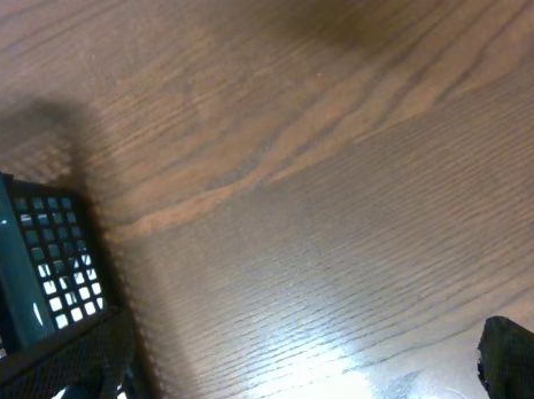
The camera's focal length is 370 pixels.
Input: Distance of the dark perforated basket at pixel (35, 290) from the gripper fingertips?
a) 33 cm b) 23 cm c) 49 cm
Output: b
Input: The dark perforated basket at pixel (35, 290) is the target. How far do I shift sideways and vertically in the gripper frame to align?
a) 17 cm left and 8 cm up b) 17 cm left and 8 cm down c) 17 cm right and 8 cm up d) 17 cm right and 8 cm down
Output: b
